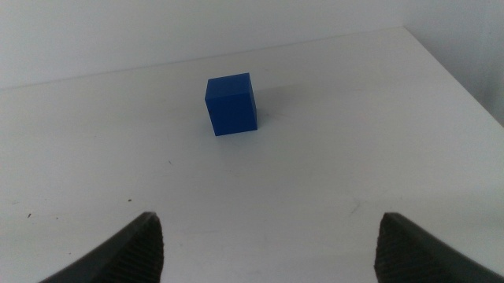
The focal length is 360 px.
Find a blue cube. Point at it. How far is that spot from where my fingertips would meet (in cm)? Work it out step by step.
Where the fingertips would meet: pixel (272, 235), depth ≈ 11.9 cm
Blue cube: pixel (231, 103), depth ≈ 39.8 cm
Forward = object depth - fingertip depth = 39.8 - 11.9 = 27.9 cm
Right of the fingertips ≈ -2.9 cm
Down from the fingertips ≈ -7.3 cm
Total distance = √(forward² + right² + down²) = √(27.9² + (-2.9)² + (-7.3)²) = 29.0 cm
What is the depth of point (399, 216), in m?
0.112
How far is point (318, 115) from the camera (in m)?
0.422
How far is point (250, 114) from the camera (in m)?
0.408
